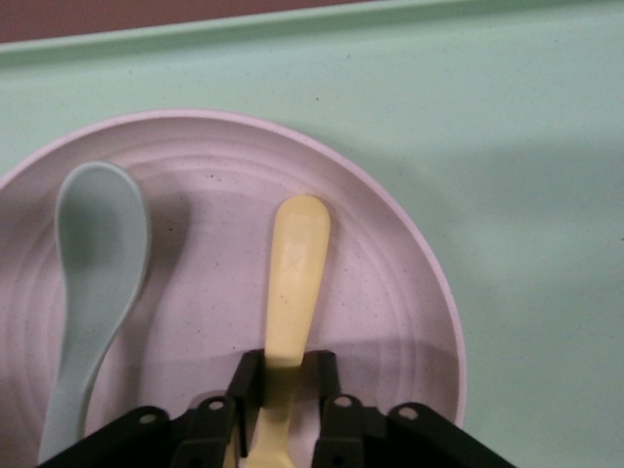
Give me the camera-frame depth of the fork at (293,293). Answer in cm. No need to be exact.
14 cm
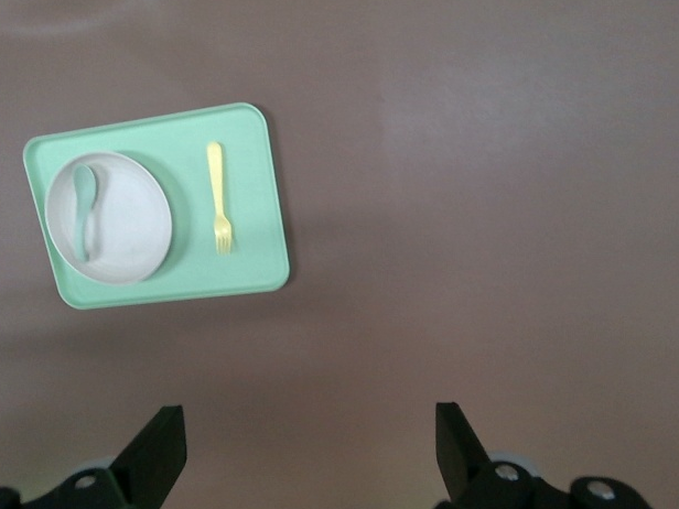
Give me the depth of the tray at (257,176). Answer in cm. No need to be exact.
60 cm
